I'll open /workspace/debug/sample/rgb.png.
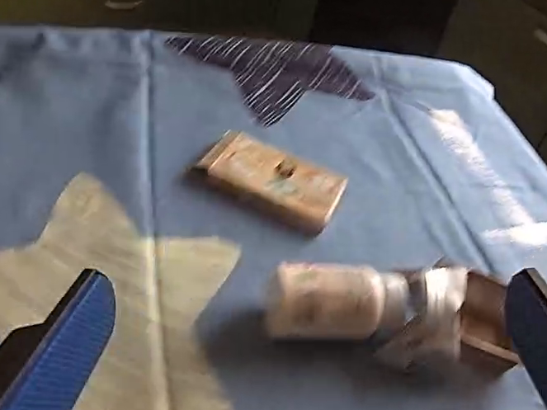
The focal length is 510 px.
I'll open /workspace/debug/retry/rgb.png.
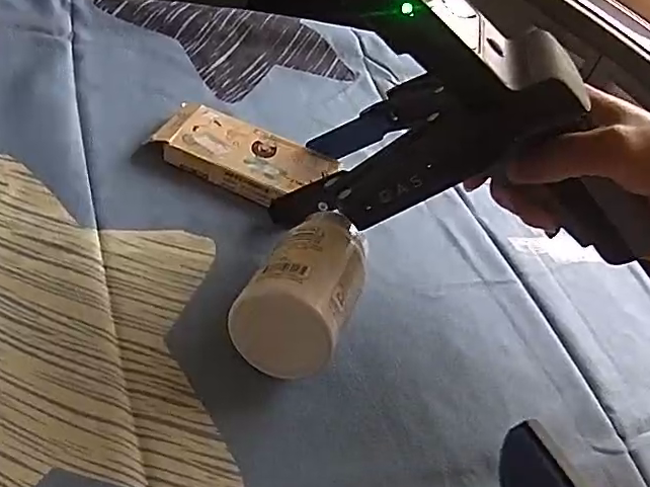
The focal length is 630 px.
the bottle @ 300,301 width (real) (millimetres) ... 41
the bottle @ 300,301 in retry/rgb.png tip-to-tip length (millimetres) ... 79
